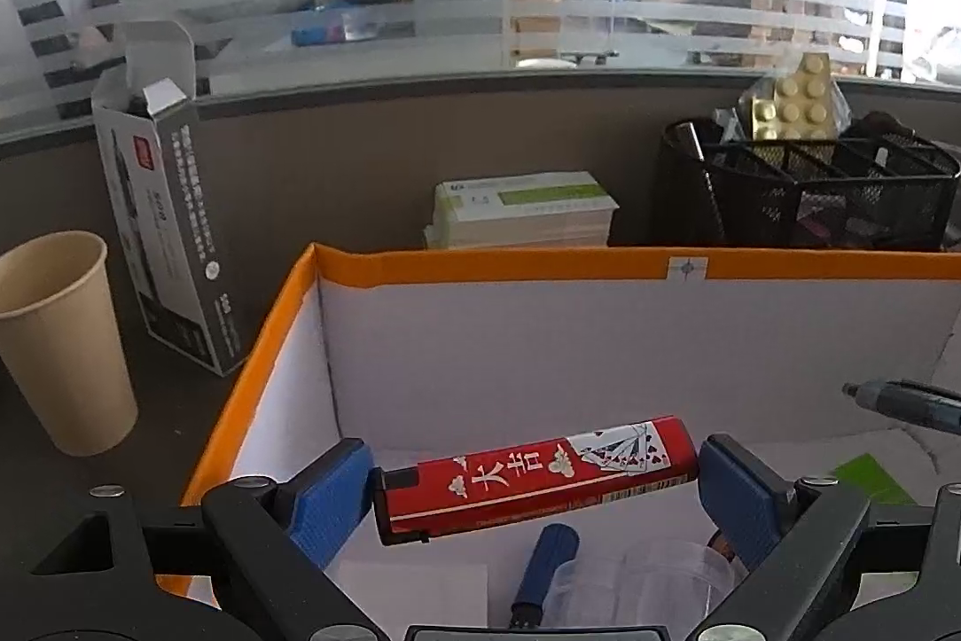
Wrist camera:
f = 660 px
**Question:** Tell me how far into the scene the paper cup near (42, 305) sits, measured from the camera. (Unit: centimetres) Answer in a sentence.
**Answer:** The paper cup near (42, 305) lies at roughly 21.7 centimetres from the camera.

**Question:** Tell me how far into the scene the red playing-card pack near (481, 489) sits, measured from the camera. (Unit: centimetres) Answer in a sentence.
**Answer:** The red playing-card pack near (481, 489) lies at roughly 13.9 centimetres from the camera.

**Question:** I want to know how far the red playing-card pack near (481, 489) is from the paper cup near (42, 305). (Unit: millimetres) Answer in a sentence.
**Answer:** Between the red playing-card pack near (481, 489) and the paper cup near (42, 305), the distance is 211 millimetres.

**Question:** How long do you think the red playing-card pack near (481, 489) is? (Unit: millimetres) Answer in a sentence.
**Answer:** Tip to tip, the red playing-card pack near (481, 489) measures about 72 millimetres.

